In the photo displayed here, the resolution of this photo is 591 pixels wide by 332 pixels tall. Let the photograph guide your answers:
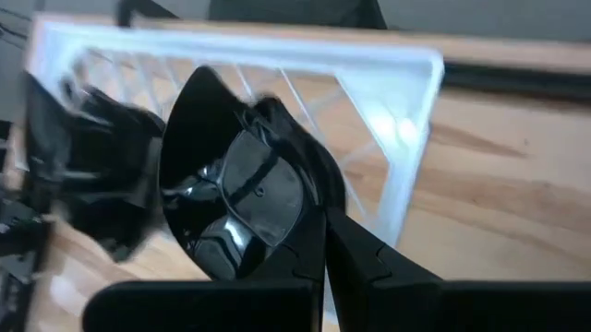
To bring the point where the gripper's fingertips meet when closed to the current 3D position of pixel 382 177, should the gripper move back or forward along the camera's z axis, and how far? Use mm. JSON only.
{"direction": "forward", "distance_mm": 42}

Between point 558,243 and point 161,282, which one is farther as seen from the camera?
point 558,243

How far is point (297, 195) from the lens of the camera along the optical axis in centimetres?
11.7

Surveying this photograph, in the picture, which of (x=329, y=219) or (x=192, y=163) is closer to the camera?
(x=329, y=219)

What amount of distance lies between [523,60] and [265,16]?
2.170ft

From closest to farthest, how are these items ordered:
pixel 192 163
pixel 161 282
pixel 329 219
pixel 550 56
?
pixel 161 282 → pixel 329 219 → pixel 192 163 → pixel 550 56

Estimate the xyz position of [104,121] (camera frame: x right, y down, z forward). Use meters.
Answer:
(-0.130, -0.032, 0.202)

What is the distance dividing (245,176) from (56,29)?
0.964 feet

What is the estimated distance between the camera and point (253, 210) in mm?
124

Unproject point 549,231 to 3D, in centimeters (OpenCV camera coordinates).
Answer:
(20.4, 5.2, 23.9)

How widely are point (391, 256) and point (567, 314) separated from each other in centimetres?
3.4

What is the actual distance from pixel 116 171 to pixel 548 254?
1.099 ft

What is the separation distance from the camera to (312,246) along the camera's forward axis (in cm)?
7.3

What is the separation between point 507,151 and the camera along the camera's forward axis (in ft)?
0.826

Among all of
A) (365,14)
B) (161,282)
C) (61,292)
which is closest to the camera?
(161,282)

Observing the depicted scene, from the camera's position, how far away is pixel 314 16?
705mm

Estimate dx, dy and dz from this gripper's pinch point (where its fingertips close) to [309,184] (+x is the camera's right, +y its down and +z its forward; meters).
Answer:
(-0.005, -0.012, 0.006)

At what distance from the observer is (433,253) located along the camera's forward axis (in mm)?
273

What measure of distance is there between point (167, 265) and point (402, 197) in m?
0.363

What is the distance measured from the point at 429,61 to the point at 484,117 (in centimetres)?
15.8

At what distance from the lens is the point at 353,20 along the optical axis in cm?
66.4

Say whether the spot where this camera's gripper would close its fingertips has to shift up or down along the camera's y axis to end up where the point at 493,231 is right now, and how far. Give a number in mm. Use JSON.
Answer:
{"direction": "down", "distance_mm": 37}

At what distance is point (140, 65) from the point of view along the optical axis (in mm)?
234

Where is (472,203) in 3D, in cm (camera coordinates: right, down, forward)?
(15.5, 3.1, 26.2)

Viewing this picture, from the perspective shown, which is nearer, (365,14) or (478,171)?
(478,171)

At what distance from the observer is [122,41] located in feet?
0.805

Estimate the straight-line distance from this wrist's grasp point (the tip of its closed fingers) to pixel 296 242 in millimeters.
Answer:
35
